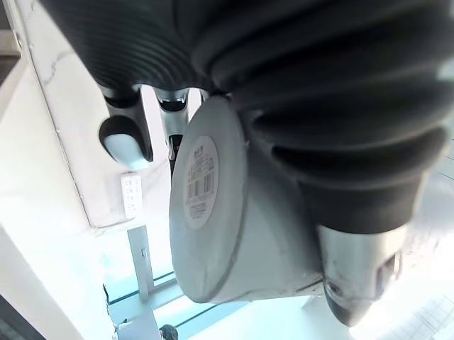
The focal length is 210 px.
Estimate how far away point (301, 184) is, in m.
0.070
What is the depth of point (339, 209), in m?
0.065
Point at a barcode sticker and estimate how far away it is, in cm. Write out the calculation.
Position in the image: (201, 189)
Opposite edges: (195, 228), (206, 136)
Span in pixels = √((206 − 195)² + (228 − 136)²) = 93 px
True span ≈ 4.1 cm
Depth = focal length × true span / span in pixels = 210 × 4.1 / 93 = 9.3 cm
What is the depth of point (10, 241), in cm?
21.0
